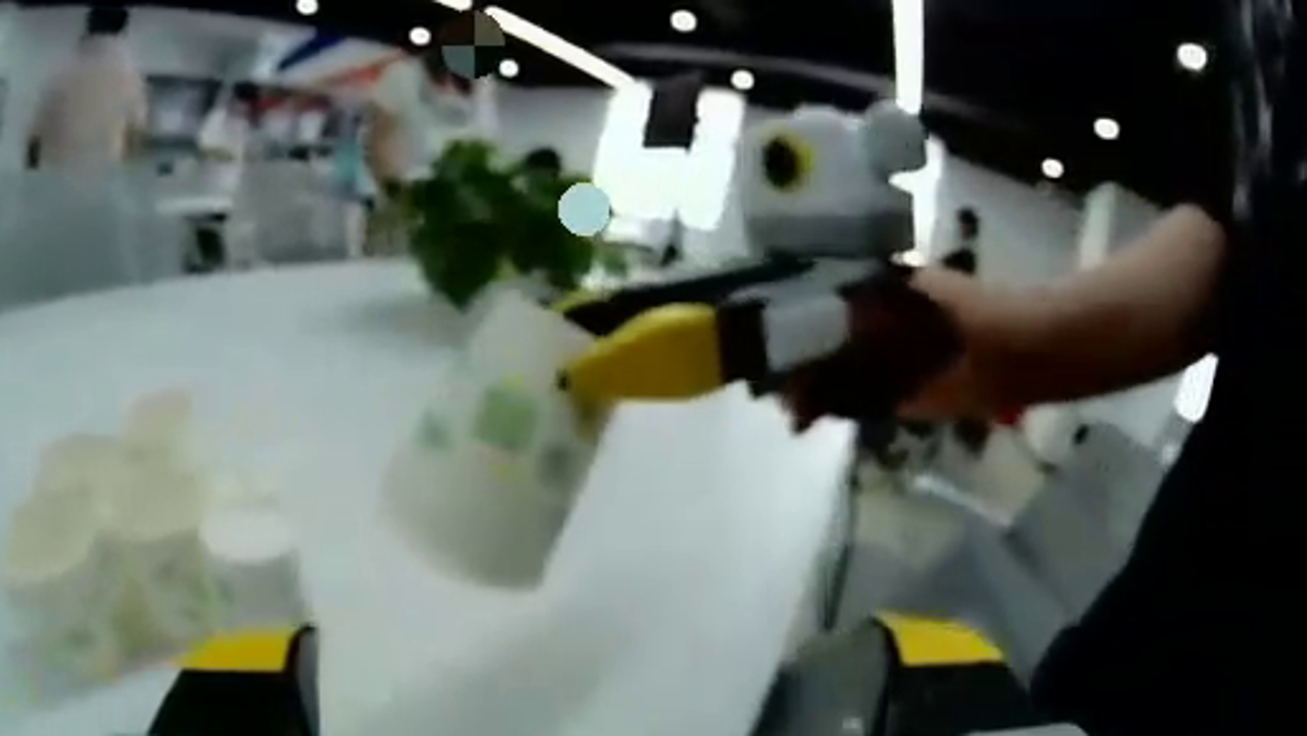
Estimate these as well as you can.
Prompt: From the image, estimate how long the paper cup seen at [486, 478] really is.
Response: 8.5 centimeters

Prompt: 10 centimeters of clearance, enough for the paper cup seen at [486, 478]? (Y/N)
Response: Y

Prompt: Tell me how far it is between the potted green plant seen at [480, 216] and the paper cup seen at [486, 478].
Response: 61.1 centimeters

